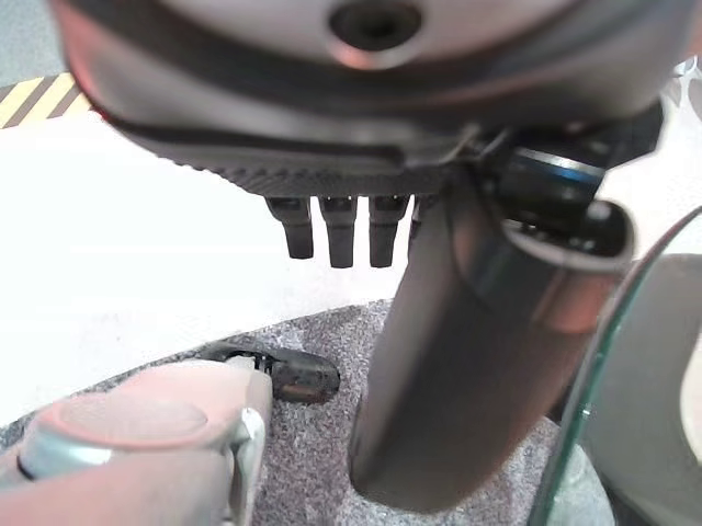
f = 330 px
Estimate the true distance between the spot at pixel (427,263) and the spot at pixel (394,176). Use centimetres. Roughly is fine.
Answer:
About 2 centimetres, straight-line.
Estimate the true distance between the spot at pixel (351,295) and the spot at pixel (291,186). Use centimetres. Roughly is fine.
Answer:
About 46 centimetres, straight-line.
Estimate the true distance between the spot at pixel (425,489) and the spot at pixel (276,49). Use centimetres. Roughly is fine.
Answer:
About 9 centimetres, straight-line.
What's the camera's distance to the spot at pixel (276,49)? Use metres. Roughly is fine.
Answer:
0.04 metres from the camera.
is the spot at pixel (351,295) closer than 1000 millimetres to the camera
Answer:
yes
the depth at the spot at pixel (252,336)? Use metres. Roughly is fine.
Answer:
Close to 0.49 metres.
